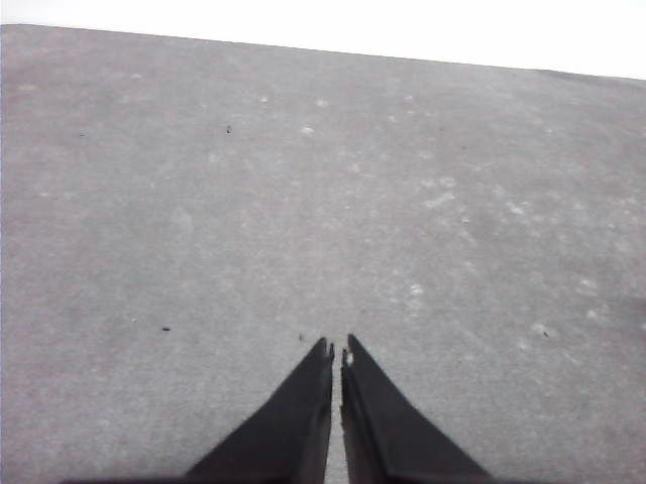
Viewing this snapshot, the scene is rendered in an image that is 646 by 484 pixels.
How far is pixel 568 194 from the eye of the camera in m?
0.42

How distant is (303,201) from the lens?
363 mm

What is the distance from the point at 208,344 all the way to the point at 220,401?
36mm

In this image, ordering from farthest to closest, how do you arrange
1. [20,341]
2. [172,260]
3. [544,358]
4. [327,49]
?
[327,49] → [172,260] → [544,358] → [20,341]

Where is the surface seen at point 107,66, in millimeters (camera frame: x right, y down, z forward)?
(-267, -205, 538)

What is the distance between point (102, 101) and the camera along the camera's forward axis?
462 millimetres

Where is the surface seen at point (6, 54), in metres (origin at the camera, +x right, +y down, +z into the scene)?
(-0.384, -0.217, 0.532)

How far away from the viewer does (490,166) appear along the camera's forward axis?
447 mm

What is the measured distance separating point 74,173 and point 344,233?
21.5cm

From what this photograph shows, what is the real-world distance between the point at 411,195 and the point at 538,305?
139 mm

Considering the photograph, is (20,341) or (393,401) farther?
(20,341)

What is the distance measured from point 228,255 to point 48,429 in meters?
0.14

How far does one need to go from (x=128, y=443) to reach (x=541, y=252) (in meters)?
0.29

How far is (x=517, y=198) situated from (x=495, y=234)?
0.221 ft

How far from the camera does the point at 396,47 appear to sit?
2.251 ft

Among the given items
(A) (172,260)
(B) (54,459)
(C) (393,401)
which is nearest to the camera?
(C) (393,401)

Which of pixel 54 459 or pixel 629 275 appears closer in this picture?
pixel 54 459

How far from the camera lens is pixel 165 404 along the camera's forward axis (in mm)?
215

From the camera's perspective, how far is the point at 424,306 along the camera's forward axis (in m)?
0.29

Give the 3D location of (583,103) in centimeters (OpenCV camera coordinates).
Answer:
(33.3, -18.6, 62.1)

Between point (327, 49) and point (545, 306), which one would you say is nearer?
point (545, 306)

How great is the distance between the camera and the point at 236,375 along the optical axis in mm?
232

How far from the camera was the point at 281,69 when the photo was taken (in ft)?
1.96
